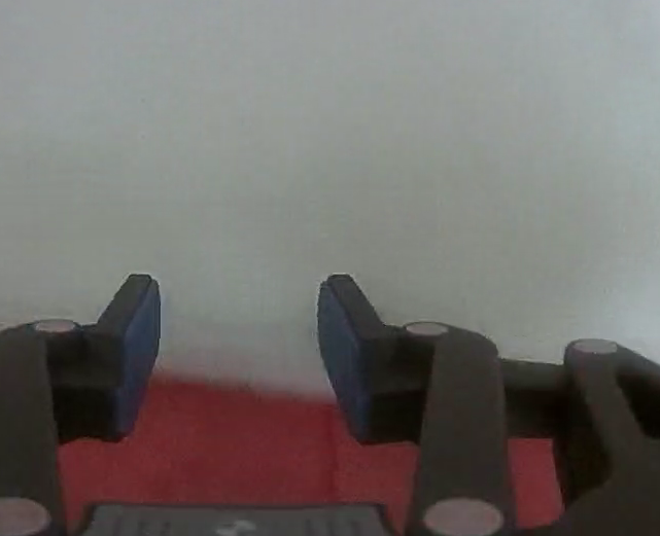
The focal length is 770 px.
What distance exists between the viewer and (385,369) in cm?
9.8

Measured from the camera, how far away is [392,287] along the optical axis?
15.2 centimetres

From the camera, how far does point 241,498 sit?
0.547ft

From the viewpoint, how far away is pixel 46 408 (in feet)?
0.249

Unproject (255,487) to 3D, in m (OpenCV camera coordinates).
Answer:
(-0.015, 0.050, 0.168)

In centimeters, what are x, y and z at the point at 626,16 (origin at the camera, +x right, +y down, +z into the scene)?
(8.3, -6.5, 19.1)

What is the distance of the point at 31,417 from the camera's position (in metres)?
0.074

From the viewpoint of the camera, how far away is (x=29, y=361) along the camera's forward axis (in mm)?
84

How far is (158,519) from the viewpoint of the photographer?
61mm

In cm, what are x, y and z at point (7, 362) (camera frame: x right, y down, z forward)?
(-3.6, 1.2, 8.3)

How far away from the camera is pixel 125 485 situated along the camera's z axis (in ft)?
0.566

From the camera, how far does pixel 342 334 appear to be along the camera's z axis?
11.1cm
